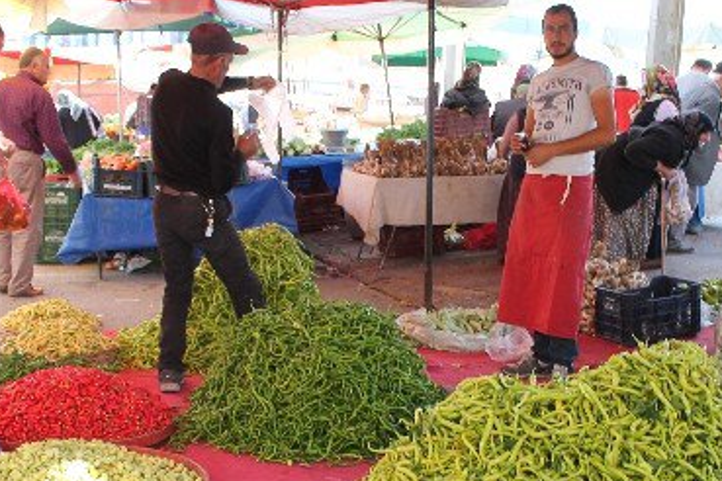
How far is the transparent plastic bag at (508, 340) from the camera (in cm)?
773.8
